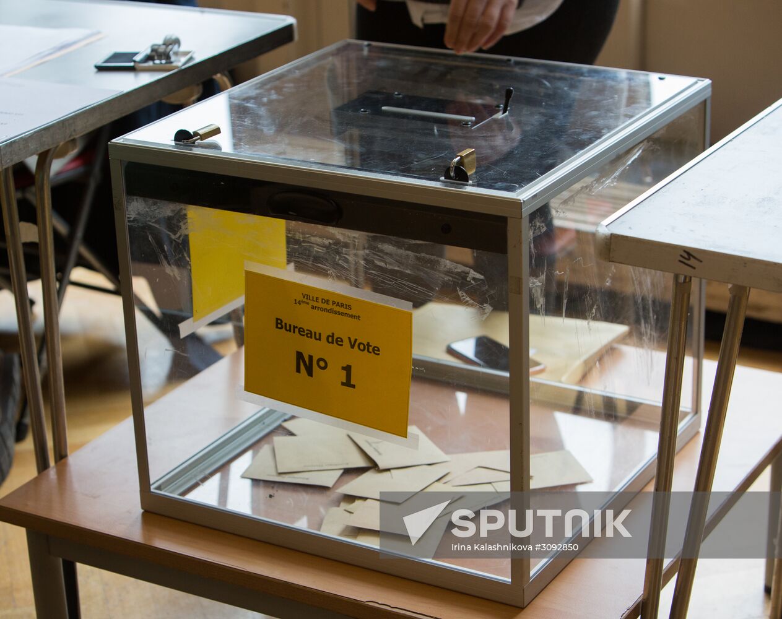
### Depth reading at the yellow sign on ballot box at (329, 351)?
1.67 m

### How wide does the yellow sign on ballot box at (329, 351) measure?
0.22 m

